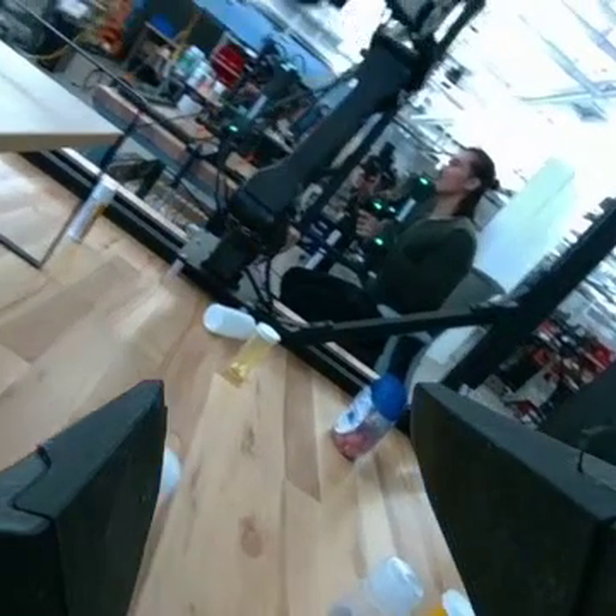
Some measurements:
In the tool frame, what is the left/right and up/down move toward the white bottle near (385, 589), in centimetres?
You'd move 7.7 centimetres right and 23.3 centimetres down.
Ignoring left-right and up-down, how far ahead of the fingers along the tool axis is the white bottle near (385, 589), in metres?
It's 0.176 metres.
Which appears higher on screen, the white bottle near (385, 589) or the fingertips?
The fingertips are higher in the picture.
